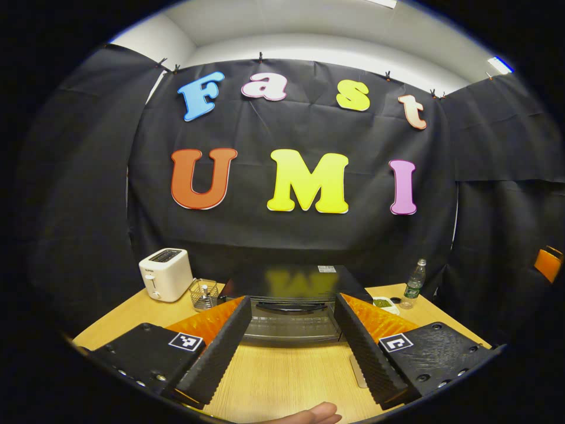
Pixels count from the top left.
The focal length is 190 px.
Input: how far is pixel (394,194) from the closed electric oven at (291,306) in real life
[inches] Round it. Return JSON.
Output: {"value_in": 28}
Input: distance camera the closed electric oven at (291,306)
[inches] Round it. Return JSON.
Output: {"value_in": 12}
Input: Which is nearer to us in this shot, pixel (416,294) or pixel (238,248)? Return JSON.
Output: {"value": "pixel (416,294)"}
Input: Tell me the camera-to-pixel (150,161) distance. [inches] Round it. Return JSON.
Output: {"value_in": 27}
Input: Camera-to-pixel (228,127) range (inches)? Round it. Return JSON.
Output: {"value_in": 29}
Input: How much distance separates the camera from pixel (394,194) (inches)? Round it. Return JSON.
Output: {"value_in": 29}
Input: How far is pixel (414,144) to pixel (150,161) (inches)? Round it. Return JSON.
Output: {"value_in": 51}
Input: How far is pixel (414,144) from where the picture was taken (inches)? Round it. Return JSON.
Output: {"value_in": 29}
